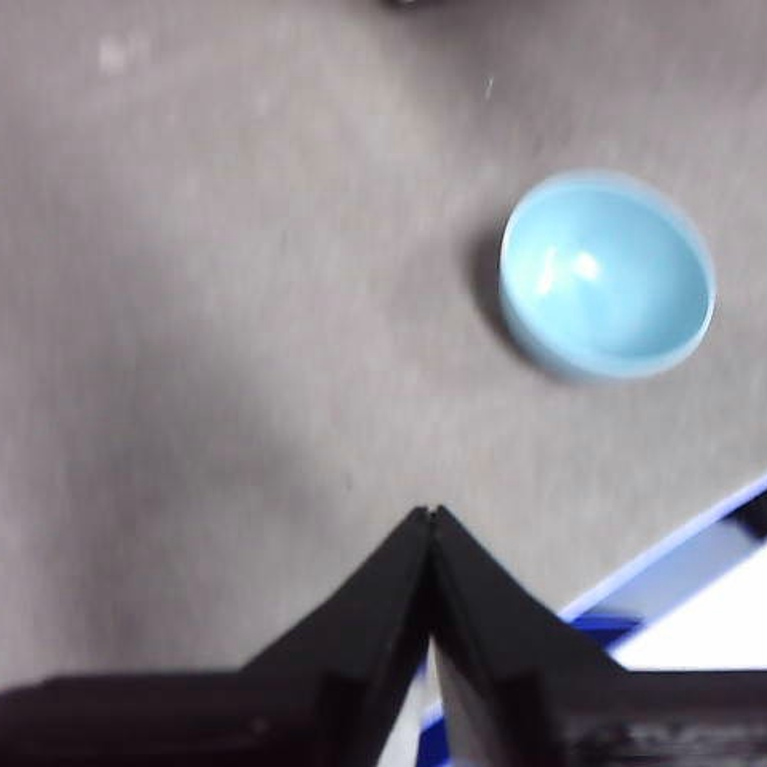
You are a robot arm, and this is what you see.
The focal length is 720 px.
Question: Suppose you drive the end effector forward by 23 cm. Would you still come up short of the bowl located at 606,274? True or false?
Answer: True

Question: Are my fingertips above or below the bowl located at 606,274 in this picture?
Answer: Below

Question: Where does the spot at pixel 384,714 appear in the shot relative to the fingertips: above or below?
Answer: Below

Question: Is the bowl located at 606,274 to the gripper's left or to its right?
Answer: Right

